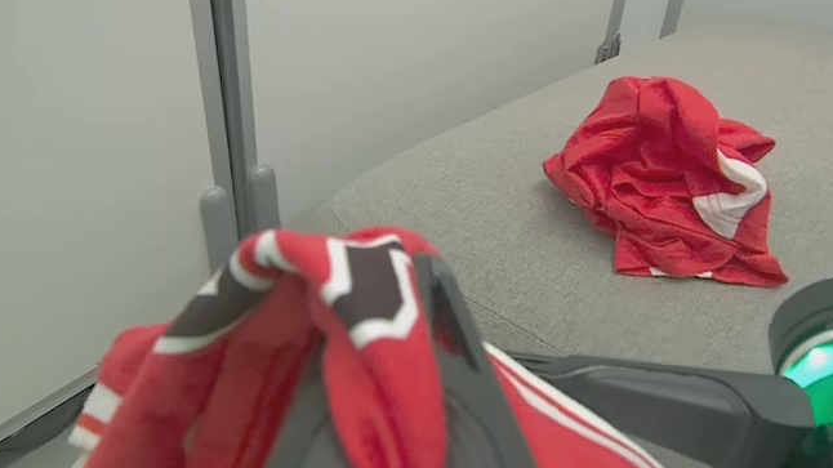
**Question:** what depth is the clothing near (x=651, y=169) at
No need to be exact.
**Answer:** 0.48 metres

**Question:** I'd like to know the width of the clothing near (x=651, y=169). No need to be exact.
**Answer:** 0.17 metres

